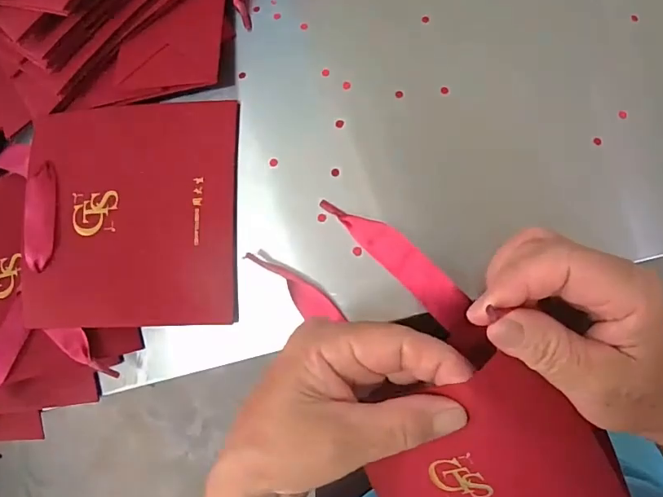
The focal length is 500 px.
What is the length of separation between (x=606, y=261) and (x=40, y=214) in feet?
0.99

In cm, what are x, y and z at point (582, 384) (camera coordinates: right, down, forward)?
(10.2, 5.4, 18.1)

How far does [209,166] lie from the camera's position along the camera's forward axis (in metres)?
0.30

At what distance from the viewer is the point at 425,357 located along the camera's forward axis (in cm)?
19.7

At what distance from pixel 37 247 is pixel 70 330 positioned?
0.185 feet

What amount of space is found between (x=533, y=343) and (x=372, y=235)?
0.383 ft

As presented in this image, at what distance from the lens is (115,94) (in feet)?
0.96

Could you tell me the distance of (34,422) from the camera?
313 mm

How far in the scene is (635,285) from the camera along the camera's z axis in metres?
0.17

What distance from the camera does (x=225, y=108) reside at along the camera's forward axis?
1.022 ft

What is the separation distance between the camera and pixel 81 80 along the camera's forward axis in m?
0.29

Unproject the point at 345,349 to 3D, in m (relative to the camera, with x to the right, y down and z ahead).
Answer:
(0.006, 0.041, 0.202)

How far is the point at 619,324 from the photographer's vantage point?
17.7 cm

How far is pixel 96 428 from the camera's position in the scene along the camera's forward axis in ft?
3.89

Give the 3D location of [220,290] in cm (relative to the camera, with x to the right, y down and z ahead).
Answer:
(-6.6, 2.4, 29.1)
